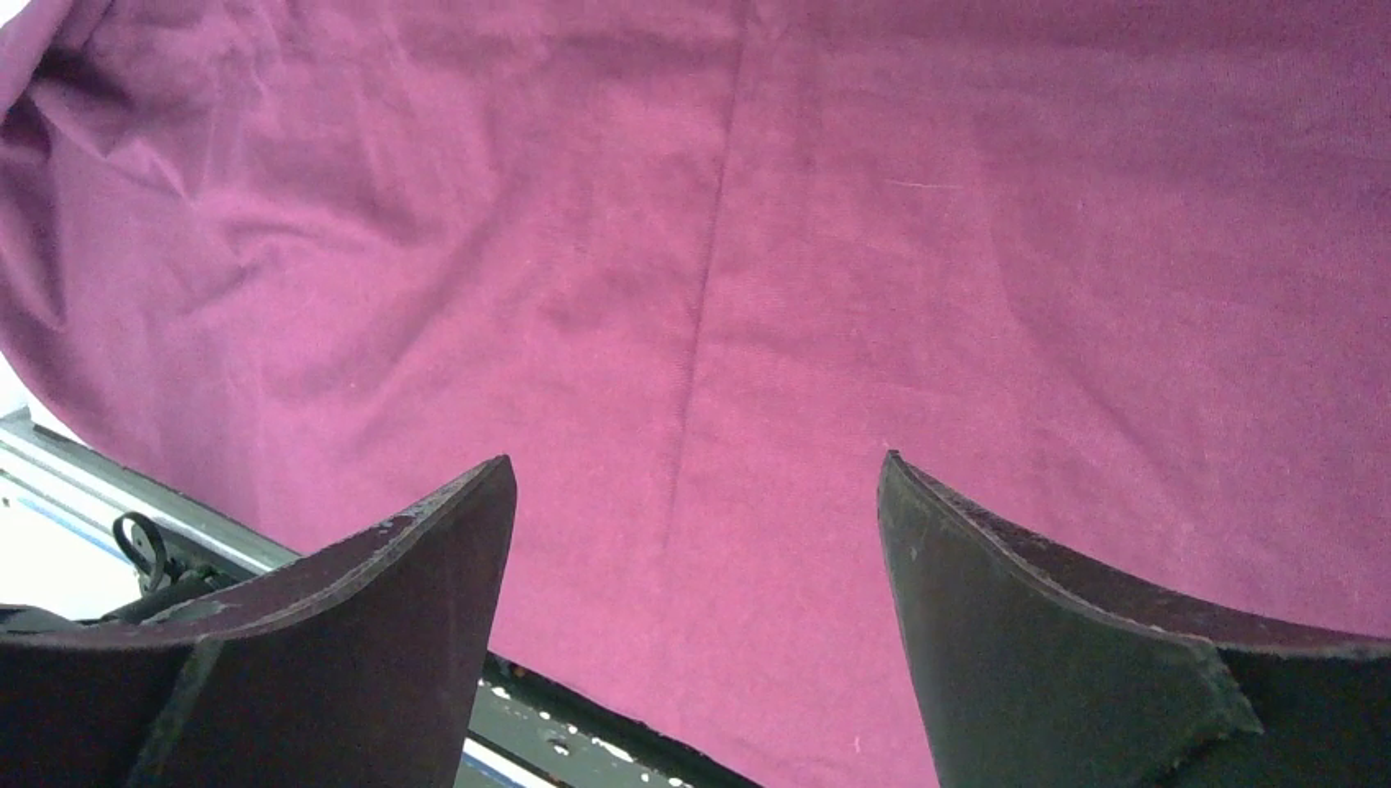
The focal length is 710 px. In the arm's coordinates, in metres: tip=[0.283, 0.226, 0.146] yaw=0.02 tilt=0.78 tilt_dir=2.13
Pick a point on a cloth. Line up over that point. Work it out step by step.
Cloth: at (693, 247)
Where the gripper would land: (854, 362)
Offset right in the image: about -0.067 m
Offset up in the image: about 0.041 m
Image right, in the arm's axes = (cos(yaw), sin(yaw)) = (cos(0.02), sin(0.02)) = (1.000, 0.020)
Image up, in the arm's axes = (-sin(yaw), cos(yaw)) = (-0.020, 1.000)
Move = offset right * image right + offset up * image up = -0.067 * (1.000, 0.020) + 0.041 * (-0.020, 1.000) = (-0.068, 0.040) m
Goal = tip + move = (0.283, 0.226) + (-0.068, 0.040) = (0.215, 0.266) m
Length of the move = sqrt((-0.068)^2 + 0.040^2) = 0.079 m
Lined up before the move (within 0.02 m)? 0.079 >= 0.02, so no
